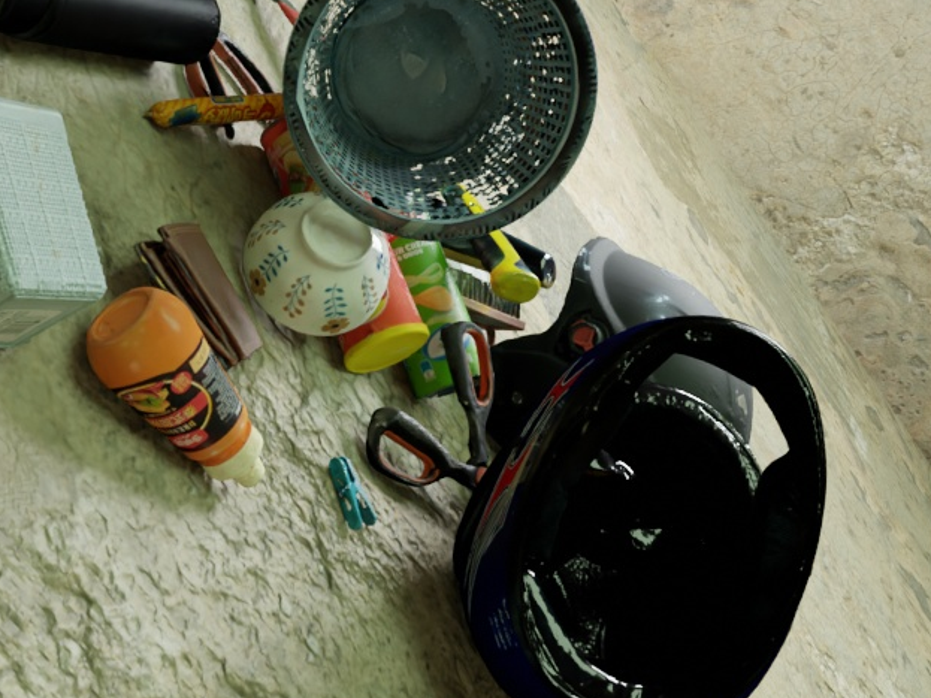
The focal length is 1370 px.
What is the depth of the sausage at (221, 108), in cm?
107.1
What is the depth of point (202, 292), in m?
0.893
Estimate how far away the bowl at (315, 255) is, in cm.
102.6
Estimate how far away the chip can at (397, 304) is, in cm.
111.8
